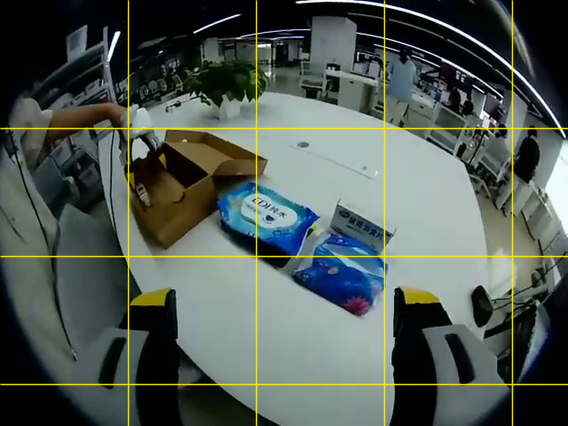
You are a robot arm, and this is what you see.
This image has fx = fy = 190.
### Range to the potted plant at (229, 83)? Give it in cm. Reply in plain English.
The depth of the potted plant at (229, 83) is 62.6 cm.

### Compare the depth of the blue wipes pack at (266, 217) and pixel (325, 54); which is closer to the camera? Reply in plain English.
Of the blue wipes pack at (266, 217) and pixel (325, 54), the lower depth value goes to the blue wipes pack at (266, 217).

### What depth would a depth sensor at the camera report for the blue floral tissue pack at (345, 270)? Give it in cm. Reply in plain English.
In this image, the depth of the blue floral tissue pack at (345, 270) is roughly 24.2 cm.

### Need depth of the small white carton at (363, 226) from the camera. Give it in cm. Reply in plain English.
The range from the camera to the small white carton at (363, 226) is 31.1 cm.

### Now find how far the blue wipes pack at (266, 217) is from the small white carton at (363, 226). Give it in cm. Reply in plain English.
In the real scene, the small white carton at (363, 226) and the blue wipes pack at (266, 217) are separated by 17.2 cm, point to point.

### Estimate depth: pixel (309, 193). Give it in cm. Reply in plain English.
The z-distance from the camera to pixel (309, 193) is 43.3 cm.

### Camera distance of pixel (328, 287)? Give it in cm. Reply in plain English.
Pixel (328, 287) sits 25.5 cm from the camera.

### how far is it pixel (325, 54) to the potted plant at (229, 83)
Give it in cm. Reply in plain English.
Taking depth into account, pixel (325, 54) and the potted plant at (229, 83) are 519.1 cm apart.

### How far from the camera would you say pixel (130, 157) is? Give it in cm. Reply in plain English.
Seen from the camera, pixel (130, 157) lies at a depth of 32.6 cm.

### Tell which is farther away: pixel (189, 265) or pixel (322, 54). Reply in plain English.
Of the two, pixel (189, 265) and pixel (322, 54), the farther is pixel (322, 54).

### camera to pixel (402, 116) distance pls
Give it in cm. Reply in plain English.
The distance from the camera to pixel (402, 116) is 205.5 cm.

